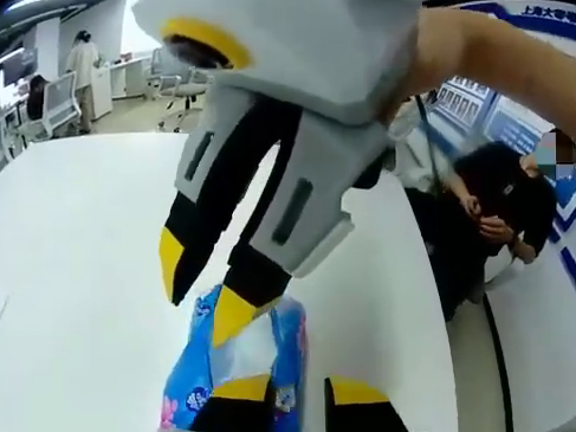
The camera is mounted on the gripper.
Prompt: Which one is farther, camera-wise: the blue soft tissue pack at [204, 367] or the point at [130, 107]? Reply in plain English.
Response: Looks like the point at [130, 107].

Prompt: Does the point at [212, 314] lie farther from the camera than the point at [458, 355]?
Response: No.

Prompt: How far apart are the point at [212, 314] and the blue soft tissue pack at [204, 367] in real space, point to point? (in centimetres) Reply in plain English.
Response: approx 4.1 centimeters

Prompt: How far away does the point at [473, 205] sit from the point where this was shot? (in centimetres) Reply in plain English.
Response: The point at [473, 205] sits about 69.3 centimeters away.

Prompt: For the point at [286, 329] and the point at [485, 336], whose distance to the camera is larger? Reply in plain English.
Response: The point at [485, 336] sits farther back.

